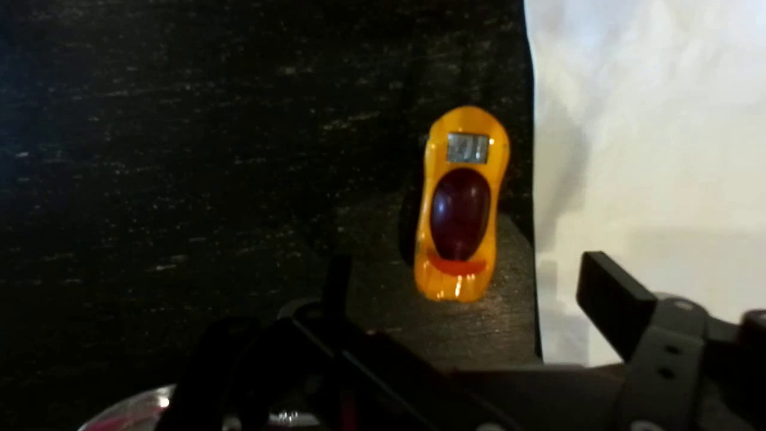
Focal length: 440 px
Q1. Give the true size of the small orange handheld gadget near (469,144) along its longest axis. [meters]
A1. My estimate is 0.071 m.

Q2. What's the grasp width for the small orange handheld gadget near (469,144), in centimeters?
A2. Approximately 2.8 cm.

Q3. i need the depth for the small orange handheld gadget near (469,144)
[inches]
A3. It's about 6.1 in away.

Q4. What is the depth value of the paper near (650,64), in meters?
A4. It's 0.163 m away.

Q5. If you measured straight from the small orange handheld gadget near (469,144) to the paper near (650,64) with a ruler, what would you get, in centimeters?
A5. Straight line: 7.6 cm.

